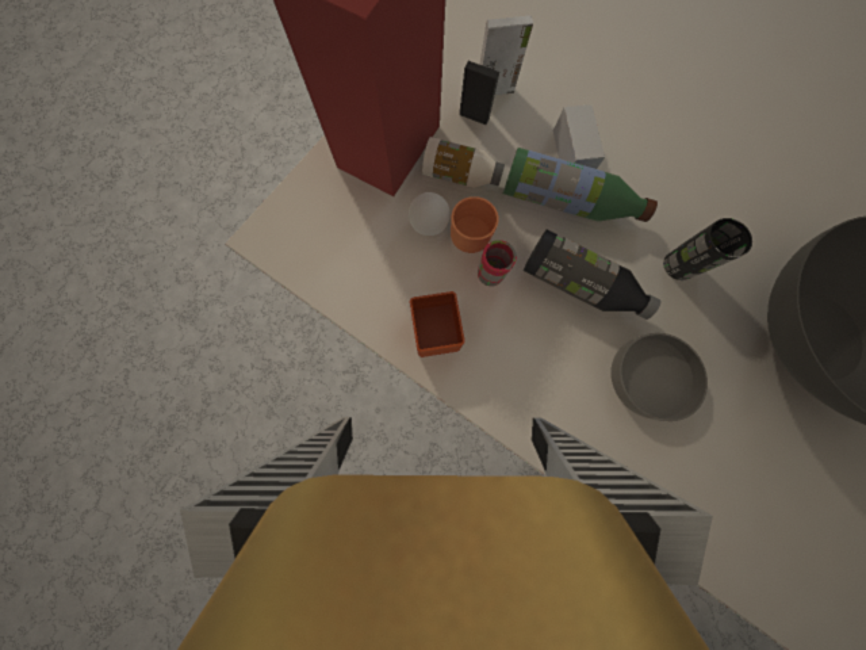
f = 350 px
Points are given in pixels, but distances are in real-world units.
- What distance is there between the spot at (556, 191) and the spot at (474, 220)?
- 0.12 m
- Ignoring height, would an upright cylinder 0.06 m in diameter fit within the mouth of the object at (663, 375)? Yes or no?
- Yes
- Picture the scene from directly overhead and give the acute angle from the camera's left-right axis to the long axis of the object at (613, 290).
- 29 degrees
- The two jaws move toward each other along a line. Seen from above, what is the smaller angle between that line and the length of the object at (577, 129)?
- 83 degrees
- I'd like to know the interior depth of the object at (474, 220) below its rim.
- 0.04 m
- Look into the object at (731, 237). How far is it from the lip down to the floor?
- 0.09 m
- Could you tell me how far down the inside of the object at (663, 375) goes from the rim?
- 0.02 m
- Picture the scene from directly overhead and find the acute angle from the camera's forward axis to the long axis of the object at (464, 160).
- 79 degrees
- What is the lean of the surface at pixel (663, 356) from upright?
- 90 degrees
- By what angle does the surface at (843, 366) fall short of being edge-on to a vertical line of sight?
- 90 degrees
